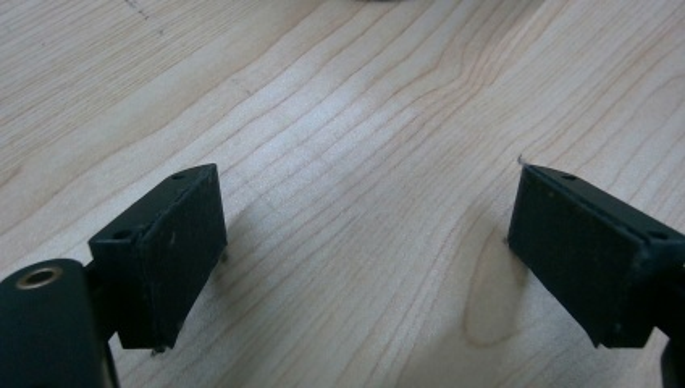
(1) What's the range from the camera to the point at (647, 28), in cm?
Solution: 13.5 centimetres
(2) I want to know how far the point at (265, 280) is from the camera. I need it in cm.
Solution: 9.6 centimetres
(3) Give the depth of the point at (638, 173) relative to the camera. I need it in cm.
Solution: 11.0 centimetres
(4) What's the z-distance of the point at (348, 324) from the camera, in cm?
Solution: 9.1 centimetres
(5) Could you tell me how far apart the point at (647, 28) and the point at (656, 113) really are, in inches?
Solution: 1.6 inches
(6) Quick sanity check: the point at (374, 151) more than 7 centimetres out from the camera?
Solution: yes
